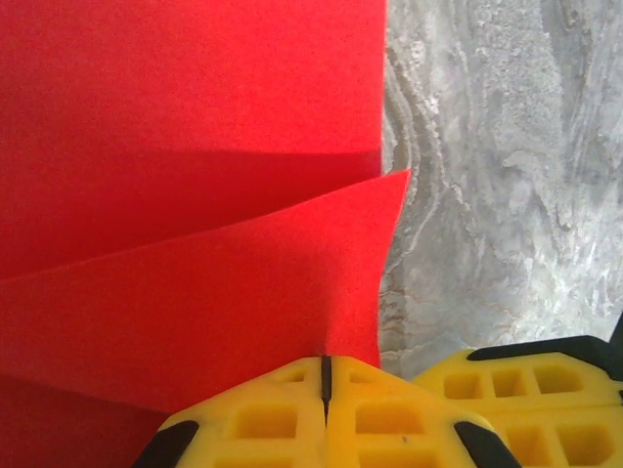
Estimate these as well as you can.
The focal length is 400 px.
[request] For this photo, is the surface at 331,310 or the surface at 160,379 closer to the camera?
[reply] It looks like the surface at 160,379 is nearer.
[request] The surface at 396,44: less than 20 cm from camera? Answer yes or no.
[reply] Yes
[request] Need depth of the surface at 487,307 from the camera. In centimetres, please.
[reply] The camera is 16.6 cm from the surface at 487,307.
